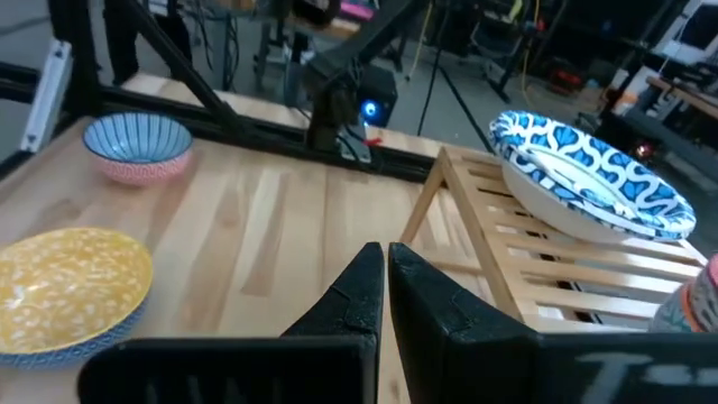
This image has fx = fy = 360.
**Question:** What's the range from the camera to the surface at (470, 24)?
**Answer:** Looks like 394.2 cm.

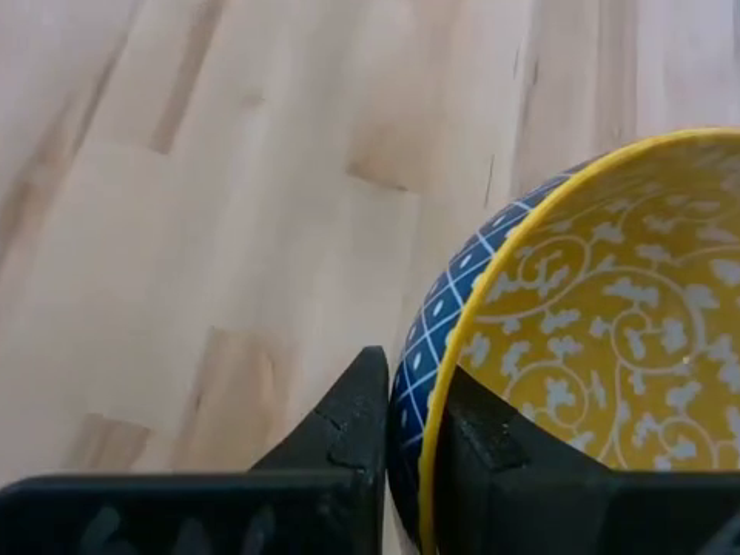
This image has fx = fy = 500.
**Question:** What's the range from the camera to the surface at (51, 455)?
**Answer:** Looks like 20.4 cm.

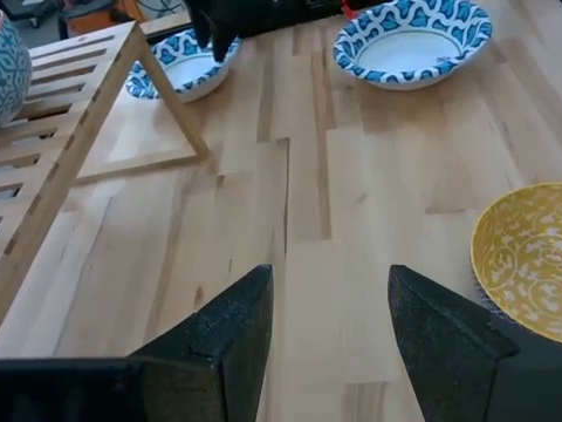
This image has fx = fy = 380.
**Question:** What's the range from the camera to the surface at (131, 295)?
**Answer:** Looks like 37.9 cm.

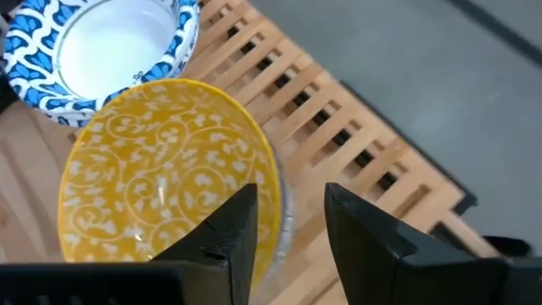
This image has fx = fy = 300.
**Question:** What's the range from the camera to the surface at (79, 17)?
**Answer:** Looks like 32.1 cm.

